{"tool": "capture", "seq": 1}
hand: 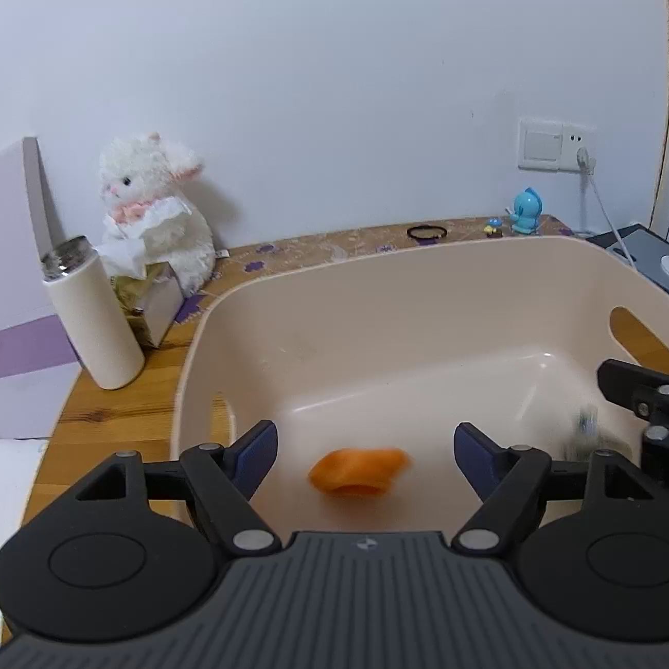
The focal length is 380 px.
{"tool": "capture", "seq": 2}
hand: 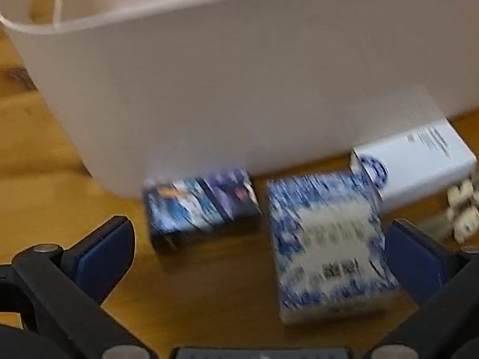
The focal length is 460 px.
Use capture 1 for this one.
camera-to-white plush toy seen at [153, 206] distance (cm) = 39.8
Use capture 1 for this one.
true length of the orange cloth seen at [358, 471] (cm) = 6.4
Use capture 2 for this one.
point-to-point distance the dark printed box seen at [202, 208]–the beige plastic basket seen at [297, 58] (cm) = 7.9
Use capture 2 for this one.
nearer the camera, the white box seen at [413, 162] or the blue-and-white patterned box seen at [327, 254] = blue-and-white patterned box
